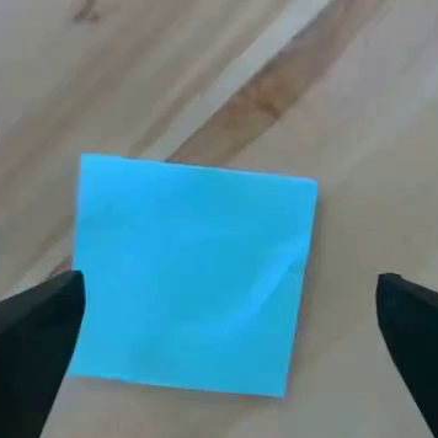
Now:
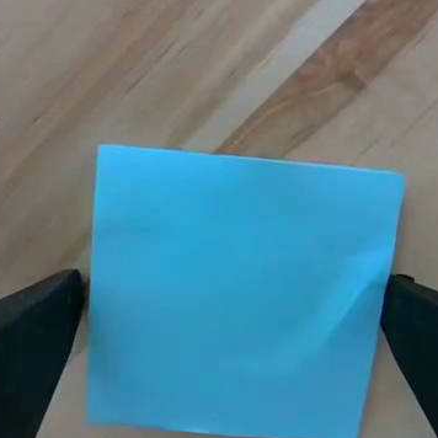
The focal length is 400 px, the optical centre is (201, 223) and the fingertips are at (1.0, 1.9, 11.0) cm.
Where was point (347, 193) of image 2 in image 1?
[269, 194]
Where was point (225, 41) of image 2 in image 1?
[173, 77]
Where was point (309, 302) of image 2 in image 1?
[242, 277]
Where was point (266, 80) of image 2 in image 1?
[204, 108]
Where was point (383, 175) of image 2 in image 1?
[300, 182]
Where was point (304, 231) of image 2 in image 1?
[236, 222]
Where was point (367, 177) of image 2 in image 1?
[288, 184]
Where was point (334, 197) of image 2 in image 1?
[259, 197]
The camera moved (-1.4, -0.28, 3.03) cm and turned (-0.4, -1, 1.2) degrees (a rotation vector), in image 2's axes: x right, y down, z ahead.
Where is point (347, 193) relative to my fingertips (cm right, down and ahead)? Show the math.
Match in image 1: (269, 194)
Lens distortion: small
With the camera's turn undone = (269, 194) rotated by (0.4, 1, -1.2) degrees = (276, 190)
Disparity in x = 276 - 347 = -71 px
Pixels from centre = 276 - 201 = 75 px
Depth = (focal length * move right - pixels from centre * move ahead) / disparity = (400 * (-1.4) - 75 * 3.03) / (-71) = (-560 - 227.25) / (-71) = -787.25 / (-71) = 11.1 cm
Right of the camera = (x - centre x) * depth / focal length = (347 - 201) * 11.1 / 400 = 4.1 cm
Down from the camera = (y - centre y) * depth / focal length = (193 - 223) * 11.1 / 400 = -0.8 cm
Offset = (right, down, depth) - fingertips = (4.1, -0.8, 11.1) - (1.0, 1.9, 11.0) = (3.1, -2.7, 0.1) cm
Between the fingers? no
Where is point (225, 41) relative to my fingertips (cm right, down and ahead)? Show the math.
Match in image 1: (173, 77)
Lens distortion: small
With the camera's turn undone = (173, 77) rotated by (0.4, 1, -1.2) degrees = (177, 75)
Disparity in x = 177 - 225 = -48 px
Pixels from centre = 177 - 201 = -24 px
Depth = (focal length * move right - pixels from centre * move ahead) / disparity = (400 * (-1.4) - (-24) * 3.03) / (-48) = (-560 - (-72.72)) / (-48) = -487.28 / (-48) = 10.2 cm
Right of the camera = (x - centre x) * depth / focal length = (225 - 201) * 10.2 / 400 = 0.6 cm
Down from the camera = (y - centre y) * depth / focal length = (41 - 223) * 10.2 / 400 = -4.6 cm
Offset = (right, down, depth) - fingertips = (0.6, -4.6, 10.2) - (1.0, 1.9, 11.0) = (-0.4, -6.5, -0.8) cm
Between the fingers? no
